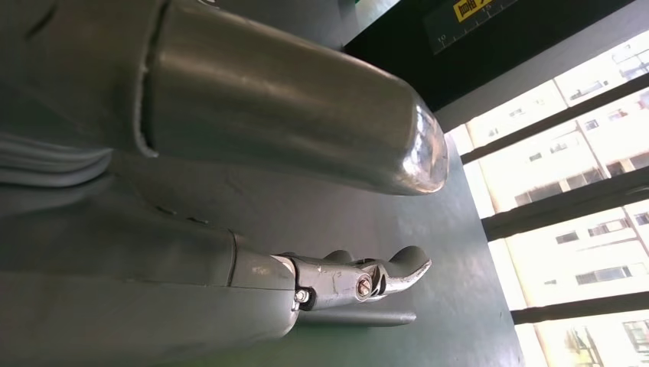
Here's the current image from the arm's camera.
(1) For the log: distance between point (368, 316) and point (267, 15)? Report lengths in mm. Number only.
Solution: 221
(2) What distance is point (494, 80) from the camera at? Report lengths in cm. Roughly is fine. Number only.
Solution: 21
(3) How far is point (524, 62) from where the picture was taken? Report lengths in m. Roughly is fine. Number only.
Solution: 0.20
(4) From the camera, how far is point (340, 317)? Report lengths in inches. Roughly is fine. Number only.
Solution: 7
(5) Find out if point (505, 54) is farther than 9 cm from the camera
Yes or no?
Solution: yes
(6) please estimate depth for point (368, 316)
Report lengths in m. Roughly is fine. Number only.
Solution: 0.20
